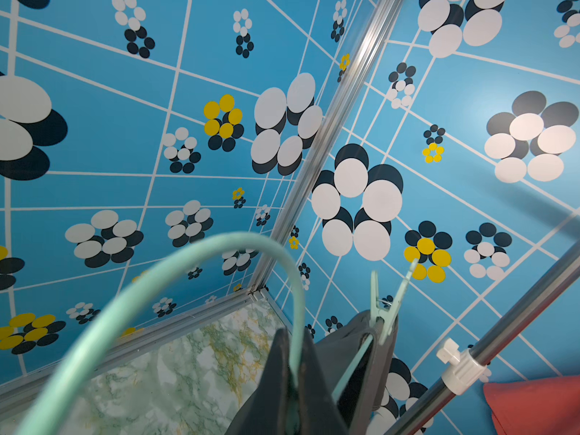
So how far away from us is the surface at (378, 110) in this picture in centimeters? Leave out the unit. 54.8
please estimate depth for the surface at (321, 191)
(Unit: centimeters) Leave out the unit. 66.5
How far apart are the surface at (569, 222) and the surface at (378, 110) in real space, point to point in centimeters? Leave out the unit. 37.2
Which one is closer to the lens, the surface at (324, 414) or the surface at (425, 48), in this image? surface at (324, 414)
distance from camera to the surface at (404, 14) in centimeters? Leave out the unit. 49.6
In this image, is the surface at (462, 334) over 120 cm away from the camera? No
